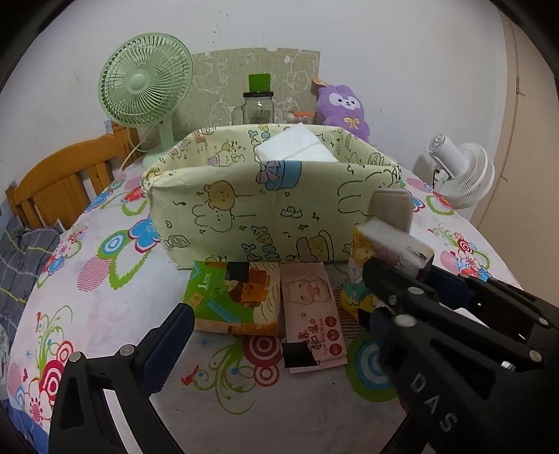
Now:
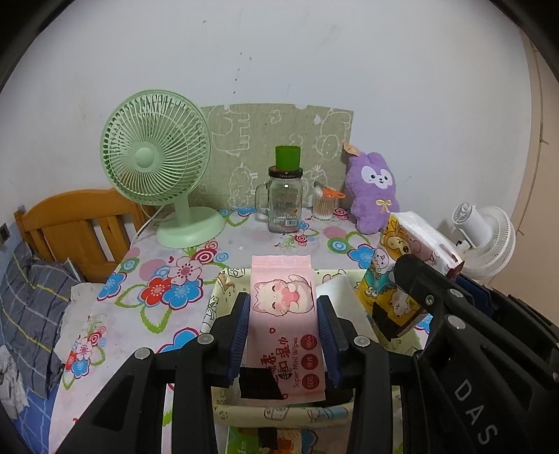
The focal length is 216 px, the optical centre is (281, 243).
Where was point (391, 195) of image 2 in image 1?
[359, 115]
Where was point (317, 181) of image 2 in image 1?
[290, 111]
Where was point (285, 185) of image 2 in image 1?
[258, 103]
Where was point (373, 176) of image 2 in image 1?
[340, 100]
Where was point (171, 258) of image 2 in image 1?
hidden
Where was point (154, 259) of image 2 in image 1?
[139, 176]
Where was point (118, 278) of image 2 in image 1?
[105, 195]
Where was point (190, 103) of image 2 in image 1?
[178, 40]
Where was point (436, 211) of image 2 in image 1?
[411, 145]
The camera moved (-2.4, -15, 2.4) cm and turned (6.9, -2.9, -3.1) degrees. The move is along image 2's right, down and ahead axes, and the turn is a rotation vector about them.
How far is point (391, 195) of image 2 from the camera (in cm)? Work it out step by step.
Match in image 1: (359, 115)
Lens distortion: too large to triangulate
Depth ≈ 47.3 cm
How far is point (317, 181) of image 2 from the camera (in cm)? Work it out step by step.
Match in image 1: (290, 111)
Lens distortion: too large to triangulate
Depth ≈ 56.0 cm
